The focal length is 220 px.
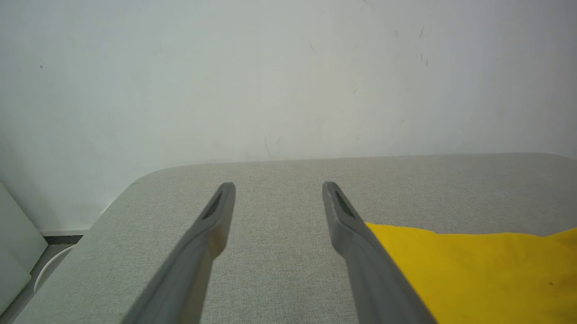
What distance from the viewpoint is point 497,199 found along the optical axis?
32.2 centimetres

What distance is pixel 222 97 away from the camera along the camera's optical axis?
0.582 m

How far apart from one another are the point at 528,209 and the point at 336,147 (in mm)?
441

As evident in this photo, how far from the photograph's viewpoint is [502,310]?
189mm

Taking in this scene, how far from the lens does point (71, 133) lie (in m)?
0.605

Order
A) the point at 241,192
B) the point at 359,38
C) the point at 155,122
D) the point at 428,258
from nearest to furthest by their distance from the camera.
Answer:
the point at 428,258 < the point at 241,192 < the point at 359,38 < the point at 155,122

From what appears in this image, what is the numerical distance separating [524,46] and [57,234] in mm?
1641

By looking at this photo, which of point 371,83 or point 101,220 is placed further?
point 371,83

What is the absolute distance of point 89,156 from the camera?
64.7cm

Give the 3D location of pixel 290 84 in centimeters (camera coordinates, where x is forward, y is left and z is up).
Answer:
(57.2, -0.8, 18.6)

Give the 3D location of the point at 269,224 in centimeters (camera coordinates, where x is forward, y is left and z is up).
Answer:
(31.0, 2.5, -9.5)

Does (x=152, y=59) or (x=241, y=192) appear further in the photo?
(x=152, y=59)

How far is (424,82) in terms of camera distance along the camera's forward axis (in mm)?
590

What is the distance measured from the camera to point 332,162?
0.465m

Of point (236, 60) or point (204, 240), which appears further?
point (236, 60)

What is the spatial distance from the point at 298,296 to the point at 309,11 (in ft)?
1.751

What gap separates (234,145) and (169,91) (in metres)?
0.221

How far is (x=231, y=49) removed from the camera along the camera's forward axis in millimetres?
520

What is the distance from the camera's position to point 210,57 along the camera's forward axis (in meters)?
0.526

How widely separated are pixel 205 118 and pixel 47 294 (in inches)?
18.14

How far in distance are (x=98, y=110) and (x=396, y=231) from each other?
743 millimetres

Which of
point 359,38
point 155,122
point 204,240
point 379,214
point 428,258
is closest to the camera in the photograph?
point 204,240

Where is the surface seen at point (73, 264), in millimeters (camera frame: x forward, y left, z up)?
(273, 276, -140)
